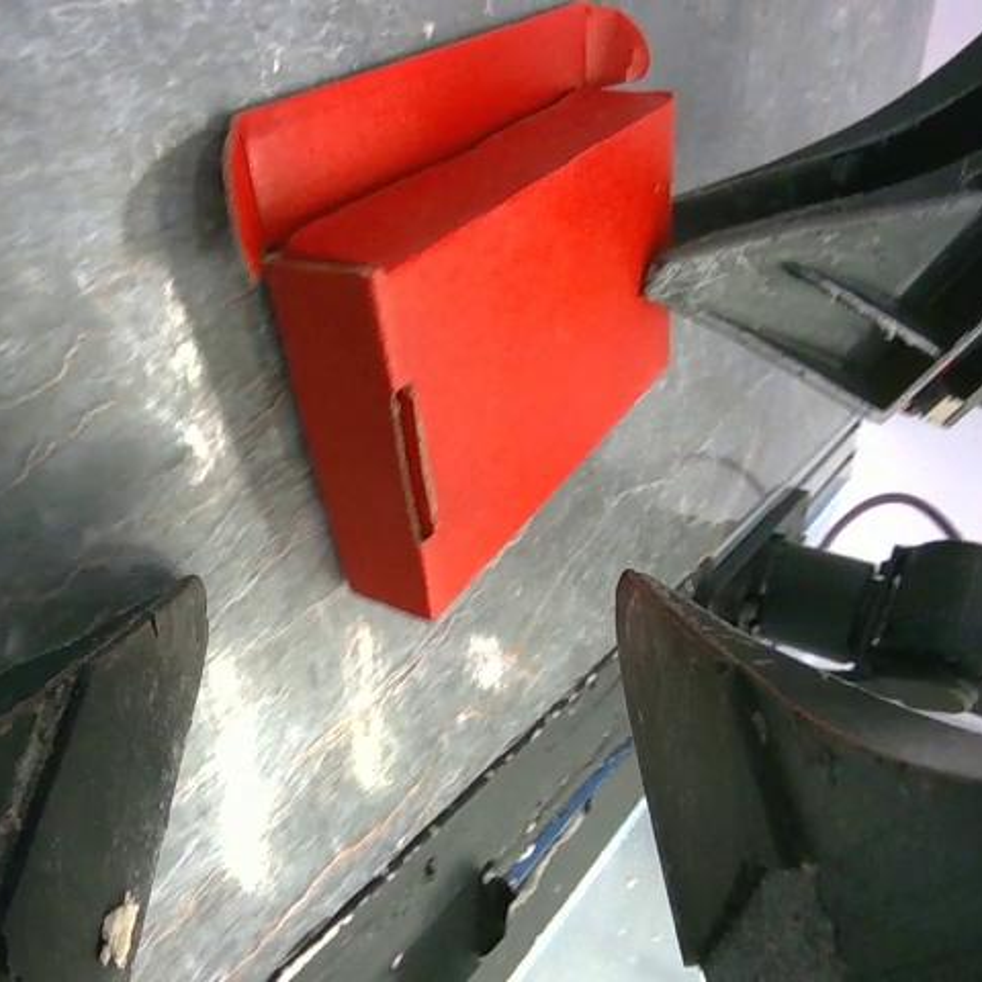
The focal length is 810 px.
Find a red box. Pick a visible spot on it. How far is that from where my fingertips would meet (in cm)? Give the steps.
Where the fingertips would meet: pixel (405, 598), depth ~ 14.9 cm
Red box: pixel (467, 322), depth ~ 15.4 cm
Ahead = object depth - fingertip depth = 15.4 - 14.9 = 0.5 cm
Right of the fingertips ~ 1.2 cm
Down from the fingertips ~ -5.2 cm
Straight-line distance = sqrt(ahead**2 + right**2 + down**2) = sqrt(0.5**2 + 1.2**2 + (-5.2)**2) = 5.4 cm
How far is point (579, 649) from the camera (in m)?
0.316
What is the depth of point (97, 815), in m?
0.099
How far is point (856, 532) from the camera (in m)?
0.743
